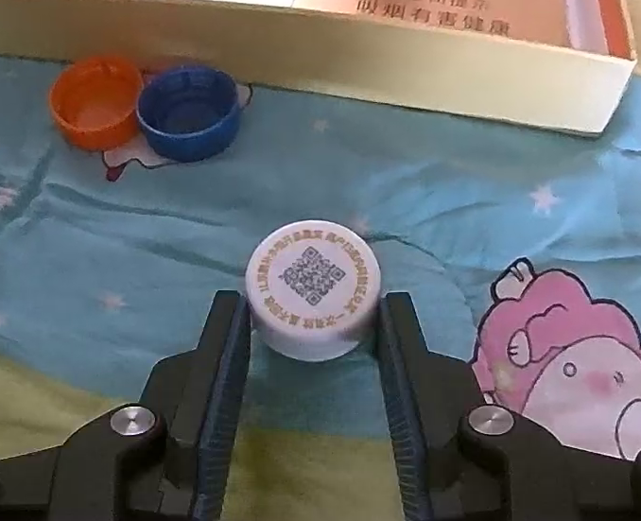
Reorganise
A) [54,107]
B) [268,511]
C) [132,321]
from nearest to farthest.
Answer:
[268,511] → [132,321] → [54,107]

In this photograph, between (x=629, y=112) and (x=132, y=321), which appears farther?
(x=629, y=112)

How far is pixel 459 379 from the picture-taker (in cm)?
9.3

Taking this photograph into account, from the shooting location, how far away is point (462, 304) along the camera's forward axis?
0.471 ft

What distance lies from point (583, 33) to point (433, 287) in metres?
0.116

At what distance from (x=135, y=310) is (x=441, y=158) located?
0.309 feet

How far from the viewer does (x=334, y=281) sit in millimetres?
125

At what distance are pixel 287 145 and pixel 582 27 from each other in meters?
0.119

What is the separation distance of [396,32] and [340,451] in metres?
0.108

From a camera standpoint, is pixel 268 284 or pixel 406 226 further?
pixel 406 226

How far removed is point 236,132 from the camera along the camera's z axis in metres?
0.171

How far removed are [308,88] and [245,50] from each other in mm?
23

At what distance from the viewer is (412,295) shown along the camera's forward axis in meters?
0.145

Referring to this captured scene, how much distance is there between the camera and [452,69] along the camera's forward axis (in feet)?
0.512

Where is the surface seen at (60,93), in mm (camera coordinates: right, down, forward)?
(-84, -51, 168)

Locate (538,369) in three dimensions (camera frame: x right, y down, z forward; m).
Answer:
(0.053, 0.028, 0.135)

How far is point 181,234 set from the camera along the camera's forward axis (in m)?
0.155

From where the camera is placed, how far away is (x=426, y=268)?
148 mm

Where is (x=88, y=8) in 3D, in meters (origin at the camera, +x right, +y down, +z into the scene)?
(-0.075, -0.078, 0.163)

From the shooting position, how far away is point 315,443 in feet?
0.422

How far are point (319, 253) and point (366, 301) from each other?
0.015 m

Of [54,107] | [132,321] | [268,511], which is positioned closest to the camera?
[268,511]
